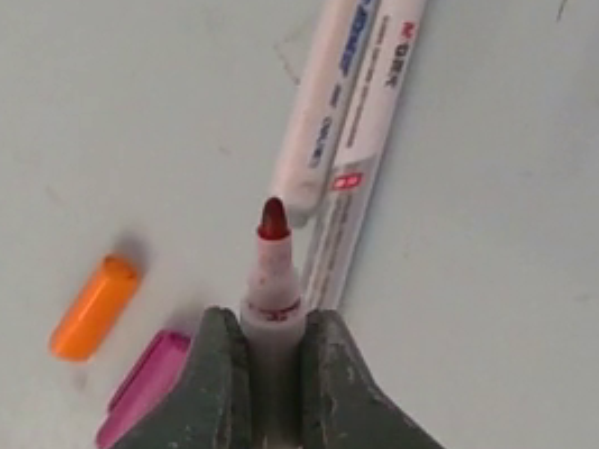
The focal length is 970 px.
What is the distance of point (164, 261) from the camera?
25.7cm

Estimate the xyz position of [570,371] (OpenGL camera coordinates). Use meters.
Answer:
(0.061, -0.033, -0.220)

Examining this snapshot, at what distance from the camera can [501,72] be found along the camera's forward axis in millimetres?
218

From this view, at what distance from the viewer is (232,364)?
0.391 ft

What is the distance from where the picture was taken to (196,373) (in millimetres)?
115

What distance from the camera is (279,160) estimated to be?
0.236m

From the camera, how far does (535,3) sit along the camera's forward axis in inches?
8.38

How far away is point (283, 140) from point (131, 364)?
77 millimetres

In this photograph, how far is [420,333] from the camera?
0.763ft

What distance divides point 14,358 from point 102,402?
0.031m

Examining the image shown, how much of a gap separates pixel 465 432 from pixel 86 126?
0.127 meters

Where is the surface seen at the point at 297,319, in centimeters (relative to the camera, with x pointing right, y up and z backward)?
(0.0, -1.3, -12.9)

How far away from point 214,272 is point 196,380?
0.140 m

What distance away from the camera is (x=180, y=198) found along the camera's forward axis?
25.3cm

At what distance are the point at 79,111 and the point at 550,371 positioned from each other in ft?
0.458

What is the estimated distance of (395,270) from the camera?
0.233m

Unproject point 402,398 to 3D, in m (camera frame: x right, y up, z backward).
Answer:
(0.025, -0.042, -0.236)

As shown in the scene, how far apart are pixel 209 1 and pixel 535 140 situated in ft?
0.289
